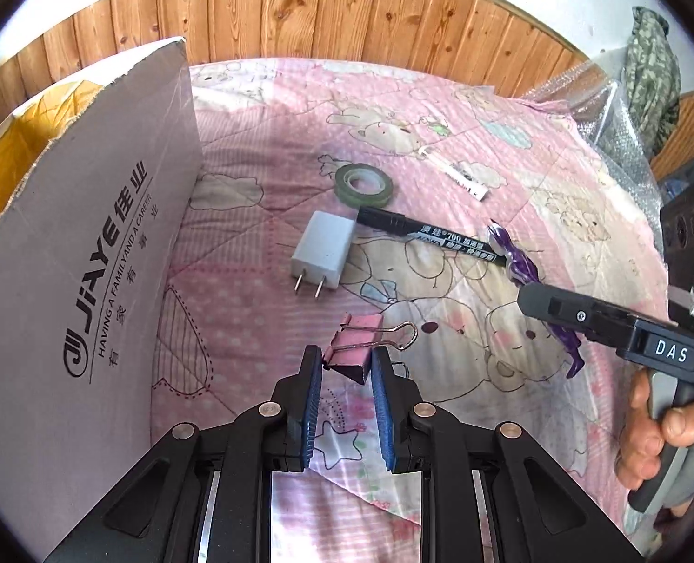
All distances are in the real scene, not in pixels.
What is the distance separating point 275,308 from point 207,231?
78 mm

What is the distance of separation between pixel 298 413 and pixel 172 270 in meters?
0.142

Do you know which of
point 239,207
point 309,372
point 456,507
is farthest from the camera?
point 239,207

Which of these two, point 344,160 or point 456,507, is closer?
point 456,507

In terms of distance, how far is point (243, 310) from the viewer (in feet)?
0.515

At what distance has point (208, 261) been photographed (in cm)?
17.0

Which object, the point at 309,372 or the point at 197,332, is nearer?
the point at 309,372

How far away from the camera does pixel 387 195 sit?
223 mm

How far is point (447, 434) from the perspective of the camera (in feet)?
0.204

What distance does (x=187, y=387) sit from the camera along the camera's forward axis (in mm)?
131

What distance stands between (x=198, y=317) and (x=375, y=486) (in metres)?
0.137

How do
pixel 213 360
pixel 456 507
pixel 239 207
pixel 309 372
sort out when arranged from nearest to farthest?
pixel 456 507 → pixel 309 372 → pixel 213 360 → pixel 239 207

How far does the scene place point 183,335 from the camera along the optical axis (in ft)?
0.474

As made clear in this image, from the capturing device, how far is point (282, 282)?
171mm

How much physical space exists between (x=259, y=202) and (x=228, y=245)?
0.044 meters

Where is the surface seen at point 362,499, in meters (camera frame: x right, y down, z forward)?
(0.008, 0.111, 0.114)

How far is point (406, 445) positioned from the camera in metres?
0.065

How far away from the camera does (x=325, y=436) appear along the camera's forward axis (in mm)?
131

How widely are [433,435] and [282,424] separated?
0.041 m

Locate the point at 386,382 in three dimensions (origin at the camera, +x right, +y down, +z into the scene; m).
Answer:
(0.013, 0.034, 0.091)

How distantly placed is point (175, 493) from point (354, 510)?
0.356 ft

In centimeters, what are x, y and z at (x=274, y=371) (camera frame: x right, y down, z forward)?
(-3.8, 4.8, 14.2)

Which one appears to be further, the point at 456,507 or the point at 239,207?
the point at 239,207
